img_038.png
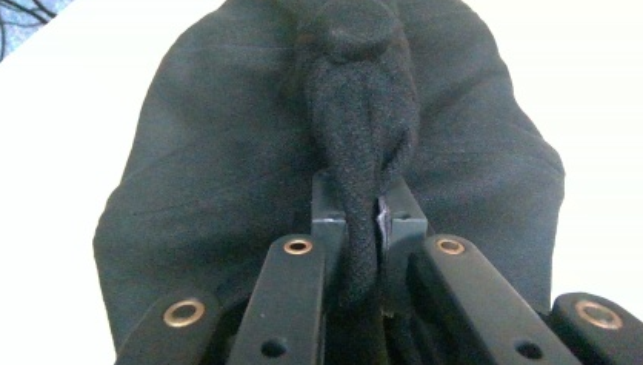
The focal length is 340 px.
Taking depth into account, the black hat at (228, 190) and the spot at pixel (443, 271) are 88 mm apart.
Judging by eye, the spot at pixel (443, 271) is 66 mm from the camera.
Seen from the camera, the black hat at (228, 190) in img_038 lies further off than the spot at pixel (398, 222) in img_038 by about 48 mm.
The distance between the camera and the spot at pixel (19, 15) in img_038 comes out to 1083 mm.
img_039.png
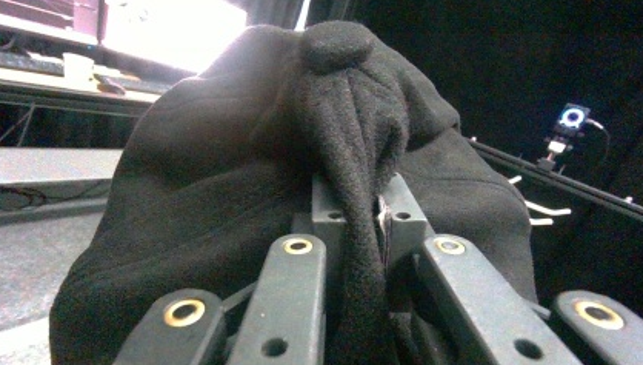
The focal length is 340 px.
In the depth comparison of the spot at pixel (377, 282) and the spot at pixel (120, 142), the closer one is the spot at pixel (377, 282).
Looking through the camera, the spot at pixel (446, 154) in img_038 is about 139 mm away.
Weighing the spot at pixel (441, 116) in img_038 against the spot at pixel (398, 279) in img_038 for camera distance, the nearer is the spot at pixel (398, 279) in img_038.
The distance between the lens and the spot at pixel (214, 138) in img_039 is 139 mm.
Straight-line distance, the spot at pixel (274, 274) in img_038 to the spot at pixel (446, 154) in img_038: 100 mm.
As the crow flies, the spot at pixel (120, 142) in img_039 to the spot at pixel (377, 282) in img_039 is 2318 mm.
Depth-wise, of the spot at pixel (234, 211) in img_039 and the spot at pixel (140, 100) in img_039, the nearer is the spot at pixel (234, 211) in img_039.
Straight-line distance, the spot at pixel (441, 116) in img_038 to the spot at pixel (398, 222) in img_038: 94 mm.
